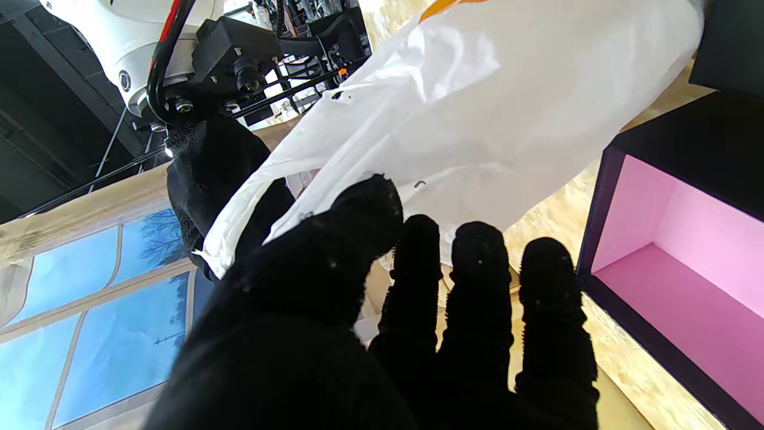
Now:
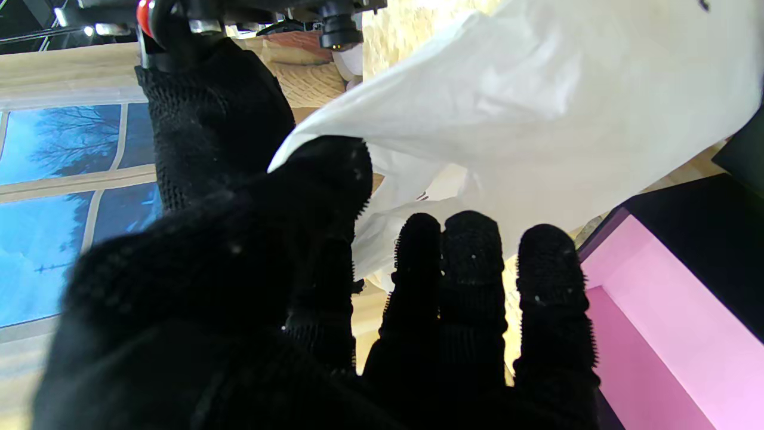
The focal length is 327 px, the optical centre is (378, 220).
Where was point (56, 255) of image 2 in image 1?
[168, 328]
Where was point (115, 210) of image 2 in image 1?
[207, 283]
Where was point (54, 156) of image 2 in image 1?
[157, 251]
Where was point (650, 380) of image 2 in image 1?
[732, 326]
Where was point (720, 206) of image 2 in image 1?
[709, 122]
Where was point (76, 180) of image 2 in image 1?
[176, 265]
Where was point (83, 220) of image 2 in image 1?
[184, 295]
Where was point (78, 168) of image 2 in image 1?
[176, 256]
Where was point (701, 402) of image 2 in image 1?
out of view
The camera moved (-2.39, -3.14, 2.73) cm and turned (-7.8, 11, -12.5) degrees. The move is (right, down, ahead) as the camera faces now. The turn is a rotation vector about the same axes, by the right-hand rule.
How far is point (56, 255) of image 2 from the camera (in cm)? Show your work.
In image 1: (168, 328)
Lens distortion: small
Corrected for the turn = (168, 328) rotated by (7.8, -11, 12.5) degrees = (57, 233)
Parallax in y = 233 − 255 = -22 px
Pixels from centre = 233 − 220 = 13 px
Depth = (focal length × move down − pixels from centre × move ahead) ÷ parallax = (327 × (-3.14) − 13 × 2.73) ÷ (-22) = (-1026.78 − 35.49) ÷ (-22) = -1062.27 ÷ (-22) = 48.3 cm
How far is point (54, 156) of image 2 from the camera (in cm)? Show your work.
In image 1: (157, 251)
Lens distortion: small
Corrected for the turn = (157, 251) rotated by (7.8, -11, 12.5) degrees = (52, 143)
Parallax in y = 143 − 156 = -13 px
Pixels from centre = 143 − 220 = -77 px
Depth = (focal length × move down − pixels from centre × move ahead) ÷ parallax = (327 × (-3.14) − (-77) × 2.73) ÷ (-13) = (-1026.78 − (-210.21)) ÷ (-13) = -816.57 ÷ (-13) = 62.8 cm
